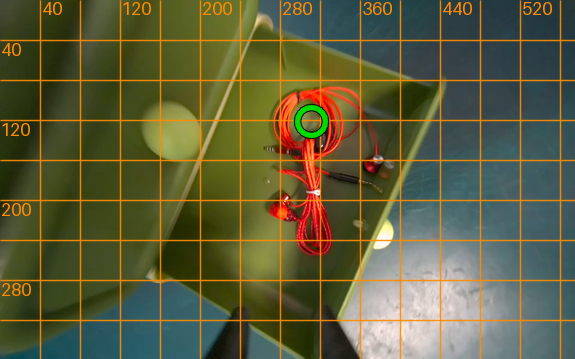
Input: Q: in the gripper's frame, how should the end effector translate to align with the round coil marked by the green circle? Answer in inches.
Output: right 1.0, then up 2.2
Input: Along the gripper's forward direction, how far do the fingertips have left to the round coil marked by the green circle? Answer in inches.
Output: 5.3
